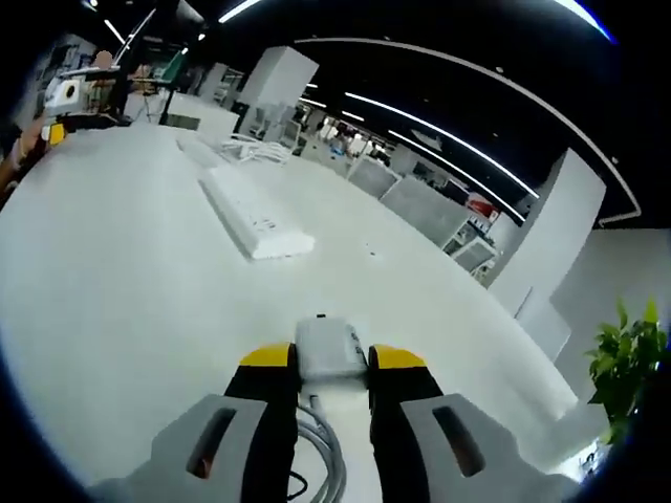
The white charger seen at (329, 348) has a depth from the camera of 10.3 cm.
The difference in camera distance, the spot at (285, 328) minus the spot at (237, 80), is -376.1 cm.
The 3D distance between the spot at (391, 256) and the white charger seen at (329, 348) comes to 36.6 cm.
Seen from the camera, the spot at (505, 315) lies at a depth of 61.0 cm.
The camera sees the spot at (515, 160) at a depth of 270.9 cm.
